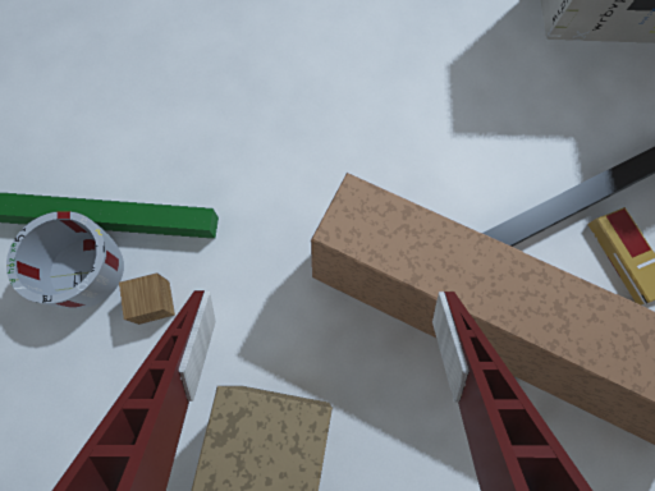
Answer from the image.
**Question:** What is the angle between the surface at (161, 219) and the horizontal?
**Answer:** roughly 2°

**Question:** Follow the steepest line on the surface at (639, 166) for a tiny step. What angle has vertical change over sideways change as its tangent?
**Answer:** roughly 0°

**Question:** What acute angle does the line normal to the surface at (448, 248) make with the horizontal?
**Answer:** roughly 90°

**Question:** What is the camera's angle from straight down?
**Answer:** roughly 18°

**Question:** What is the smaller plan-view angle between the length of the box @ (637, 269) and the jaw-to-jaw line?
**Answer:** roughly 68°

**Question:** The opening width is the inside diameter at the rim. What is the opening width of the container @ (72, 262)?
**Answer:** roughly 4 cm

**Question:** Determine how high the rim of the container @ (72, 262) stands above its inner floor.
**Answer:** roughly 3 cm

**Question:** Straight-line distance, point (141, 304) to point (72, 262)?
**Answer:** roughly 6 cm

